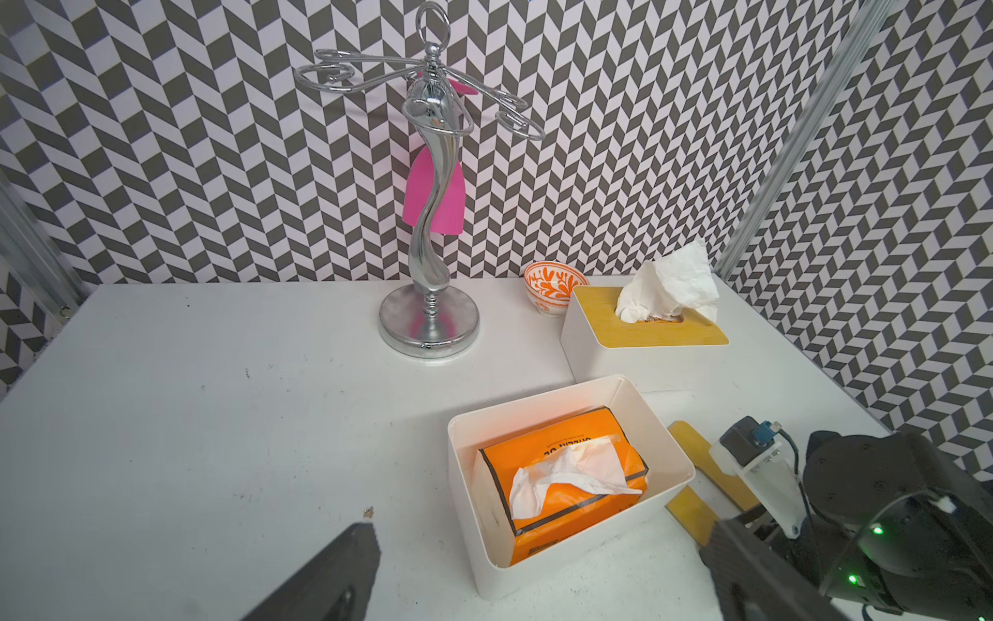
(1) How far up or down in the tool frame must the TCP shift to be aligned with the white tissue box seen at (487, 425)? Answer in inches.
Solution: The TCP, moving up or down in the end effector's frame to center on the white tissue box seen at (487, 425), needs to go 5.9 in down.
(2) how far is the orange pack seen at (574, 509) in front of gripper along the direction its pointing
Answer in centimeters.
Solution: 14.8 cm.
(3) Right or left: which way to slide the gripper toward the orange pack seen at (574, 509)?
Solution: Hmm, right.
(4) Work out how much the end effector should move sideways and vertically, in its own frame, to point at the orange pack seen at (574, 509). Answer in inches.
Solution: In the end effector's frame, pointing the fingers straight at the orange pack seen at (574, 509) calls for a shift of 1.6 in right and 7.2 in down.
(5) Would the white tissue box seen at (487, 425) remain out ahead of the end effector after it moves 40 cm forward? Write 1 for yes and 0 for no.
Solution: 0
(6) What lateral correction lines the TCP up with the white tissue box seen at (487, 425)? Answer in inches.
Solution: Roughly 1.6 in left for the white tissue box seen at (487, 425).
